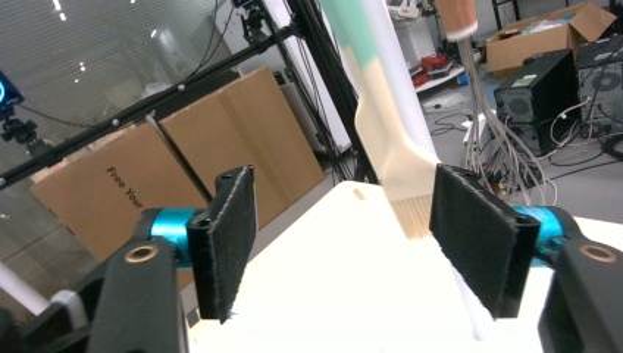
depth difference (the spot at x=553, y=138 farther than the spot at x=582, y=211) = 29 cm.
distance from camera to the spatula blade at x=397, y=168 = 21 cm.
camera depth of the spot at x=30, y=37 = 212 cm.
closest to lens, the spot at x=441, y=140 or the spot at x=115, y=177 = The spot at x=115, y=177.
lens-to-spot at x=529, y=25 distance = 227 cm.
depth to the spot at x=13, y=66 = 209 cm.
